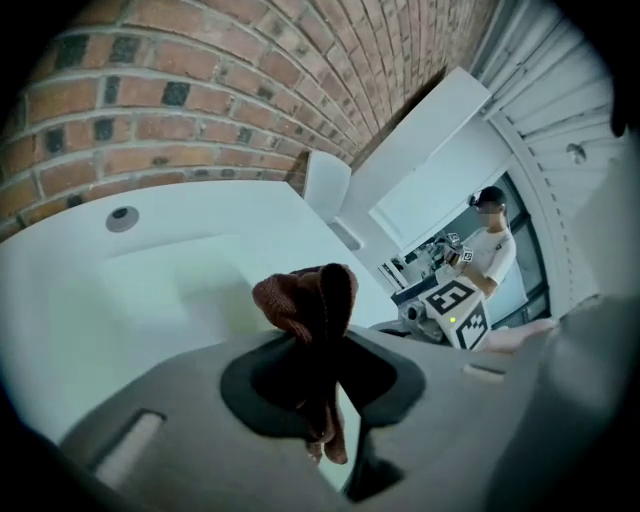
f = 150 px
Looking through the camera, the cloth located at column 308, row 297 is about 10 centimeters away.
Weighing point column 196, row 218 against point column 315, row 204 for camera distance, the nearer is point column 196, row 218.
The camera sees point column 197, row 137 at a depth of 20 centimeters.
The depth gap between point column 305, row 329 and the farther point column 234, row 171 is 26 centimeters.
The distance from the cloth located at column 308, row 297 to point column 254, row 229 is 25 centimeters.
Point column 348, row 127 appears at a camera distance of 54 centimeters.
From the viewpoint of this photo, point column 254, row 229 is 30 centimeters away.
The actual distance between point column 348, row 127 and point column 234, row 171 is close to 51 centimeters.
